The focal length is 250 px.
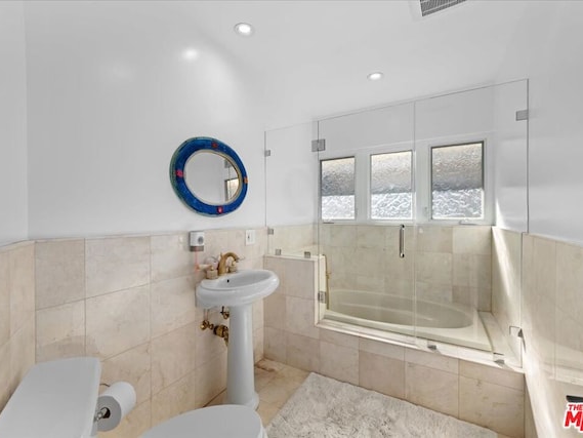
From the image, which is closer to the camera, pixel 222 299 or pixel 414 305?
pixel 222 299

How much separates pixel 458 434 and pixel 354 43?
2.60 m

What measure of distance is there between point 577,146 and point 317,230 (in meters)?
1.74

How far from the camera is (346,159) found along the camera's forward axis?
252cm

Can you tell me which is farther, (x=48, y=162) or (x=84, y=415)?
(x=48, y=162)

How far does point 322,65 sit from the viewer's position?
6.85ft

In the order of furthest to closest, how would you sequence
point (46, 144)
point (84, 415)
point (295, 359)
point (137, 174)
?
point (295, 359) → point (137, 174) → point (46, 144) → point (84, 415)

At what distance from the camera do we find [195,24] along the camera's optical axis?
5.34 ft

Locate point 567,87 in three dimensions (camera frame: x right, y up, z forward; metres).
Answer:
(1.09, 0.52, 1.03)

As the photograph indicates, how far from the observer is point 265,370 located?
80.6 inches

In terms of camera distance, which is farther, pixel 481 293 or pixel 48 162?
pixel 481 293

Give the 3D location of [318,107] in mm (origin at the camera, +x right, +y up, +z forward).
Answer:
(289, 1243, 2801)

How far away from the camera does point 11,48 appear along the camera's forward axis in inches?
34.3

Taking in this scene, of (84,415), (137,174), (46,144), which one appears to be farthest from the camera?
(137,174)

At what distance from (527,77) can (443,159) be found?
0.79m

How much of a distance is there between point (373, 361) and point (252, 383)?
2.85 feet

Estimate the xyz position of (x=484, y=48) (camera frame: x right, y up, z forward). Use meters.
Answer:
(1.41, 1.25, 1.89)

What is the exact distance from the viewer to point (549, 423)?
1075mm

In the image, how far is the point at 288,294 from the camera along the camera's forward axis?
2.15 metres

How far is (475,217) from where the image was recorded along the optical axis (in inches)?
87.8

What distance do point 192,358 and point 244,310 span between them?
439mm

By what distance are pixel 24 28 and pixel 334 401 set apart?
252cm

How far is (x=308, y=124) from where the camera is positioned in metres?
2.38
